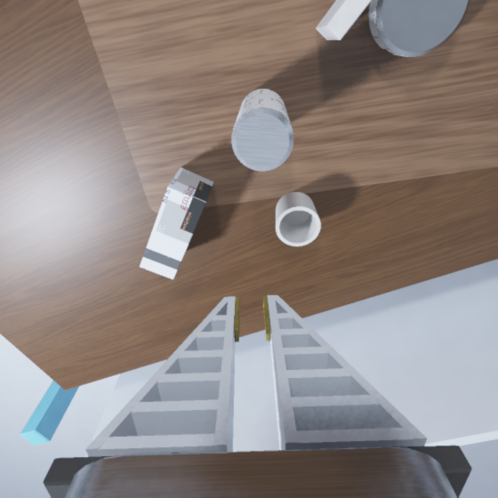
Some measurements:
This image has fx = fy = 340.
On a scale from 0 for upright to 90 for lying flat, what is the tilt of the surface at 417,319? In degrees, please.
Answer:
Approx. 0 deg
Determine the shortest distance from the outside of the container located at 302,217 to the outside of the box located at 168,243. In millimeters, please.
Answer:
Approx. 88 mm
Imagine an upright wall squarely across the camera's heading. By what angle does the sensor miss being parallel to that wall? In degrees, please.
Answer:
Approx. 58 deg
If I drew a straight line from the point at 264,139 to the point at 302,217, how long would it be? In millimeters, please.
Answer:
Approx. 197 mm
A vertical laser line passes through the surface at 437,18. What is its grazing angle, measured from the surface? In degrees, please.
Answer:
Approx. 90 deg
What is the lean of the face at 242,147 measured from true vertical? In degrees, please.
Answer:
Approx. 89 deg
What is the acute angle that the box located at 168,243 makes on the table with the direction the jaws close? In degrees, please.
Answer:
Approx. 64 deg
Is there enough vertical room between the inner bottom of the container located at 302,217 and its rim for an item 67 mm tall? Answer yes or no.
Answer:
No
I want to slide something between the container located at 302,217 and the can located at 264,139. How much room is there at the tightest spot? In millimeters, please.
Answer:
Approx. 79 mm
